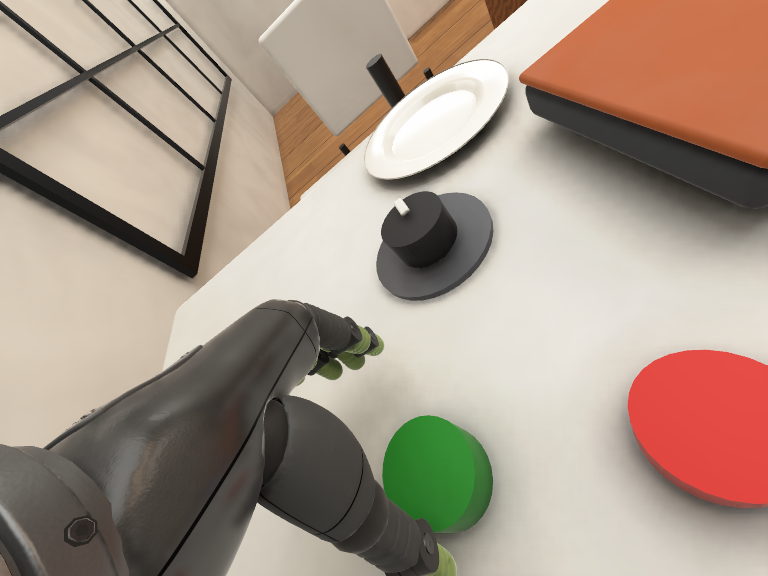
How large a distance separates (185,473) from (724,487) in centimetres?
16.7

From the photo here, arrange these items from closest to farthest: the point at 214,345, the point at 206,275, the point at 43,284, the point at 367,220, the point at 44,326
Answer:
the point at 214,345 < the point at 367,220 < the point at 44,326 < the point at 43,284 < the point at 206,275

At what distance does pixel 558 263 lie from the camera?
0.220m

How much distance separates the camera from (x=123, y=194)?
3.500 feet

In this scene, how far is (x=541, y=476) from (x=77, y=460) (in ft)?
0.599

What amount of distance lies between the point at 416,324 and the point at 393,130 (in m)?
0.284

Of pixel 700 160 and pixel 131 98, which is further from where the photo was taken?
pixel 131 98

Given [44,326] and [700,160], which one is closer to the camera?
[700,160]

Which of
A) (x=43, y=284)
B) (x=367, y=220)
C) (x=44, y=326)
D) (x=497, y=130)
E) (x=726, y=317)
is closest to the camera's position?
(x=726, y=317)

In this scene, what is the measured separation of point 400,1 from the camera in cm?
258.1

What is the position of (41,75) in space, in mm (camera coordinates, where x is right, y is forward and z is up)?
(-1119, 1096, 694)

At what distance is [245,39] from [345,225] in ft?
14.208

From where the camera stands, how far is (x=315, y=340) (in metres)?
0.129

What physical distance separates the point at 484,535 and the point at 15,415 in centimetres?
74.7

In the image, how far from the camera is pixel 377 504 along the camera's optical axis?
0.109 metres

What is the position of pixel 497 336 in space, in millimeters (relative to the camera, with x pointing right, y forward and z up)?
(74, 218, -32)

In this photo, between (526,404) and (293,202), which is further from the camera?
(293,202)

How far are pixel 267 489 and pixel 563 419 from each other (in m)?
0.153

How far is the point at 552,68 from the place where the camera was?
24.0 cm

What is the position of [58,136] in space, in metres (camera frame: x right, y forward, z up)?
(-0.962, 0.991, 0.448)

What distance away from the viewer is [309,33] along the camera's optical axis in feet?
3.464

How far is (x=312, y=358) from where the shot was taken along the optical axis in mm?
123

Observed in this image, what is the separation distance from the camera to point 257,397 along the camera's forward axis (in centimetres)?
8.8
